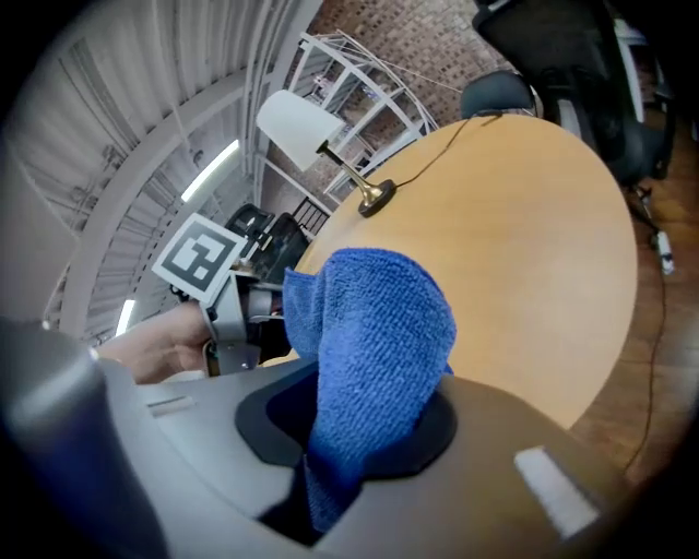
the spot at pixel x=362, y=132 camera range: 1.959 meters
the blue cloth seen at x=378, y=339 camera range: 0.065 meters
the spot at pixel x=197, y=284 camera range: 0.101 meters
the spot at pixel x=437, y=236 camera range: 0.211 meters
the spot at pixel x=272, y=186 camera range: 3.665 meters
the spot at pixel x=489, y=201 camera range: 0.165 meters
